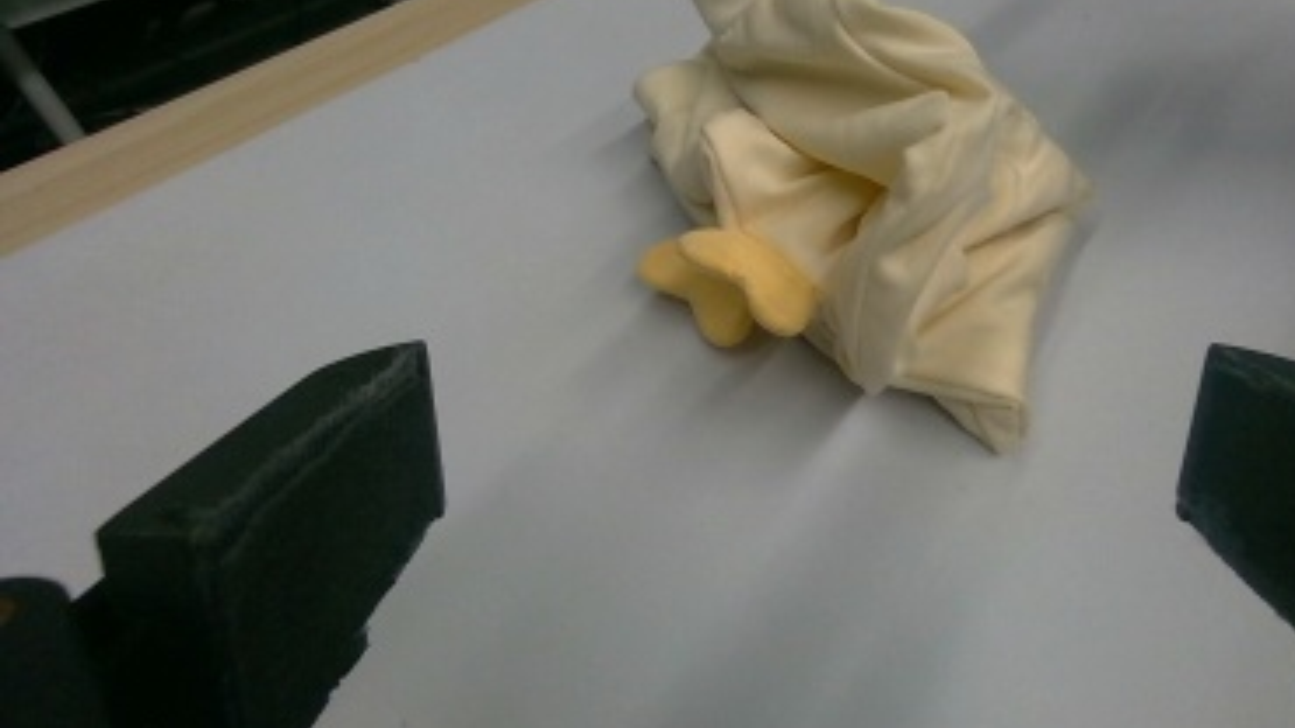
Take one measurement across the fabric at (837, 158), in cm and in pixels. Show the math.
Physical span ≈ 17.1 cm
Edge pixels: (642, 84), (1063, 245)
Span in pixels = √((1063 − 642)² + (245 − 84)²) = 451 px
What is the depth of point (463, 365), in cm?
25.9
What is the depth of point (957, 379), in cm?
23.2
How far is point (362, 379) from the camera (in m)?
0.079
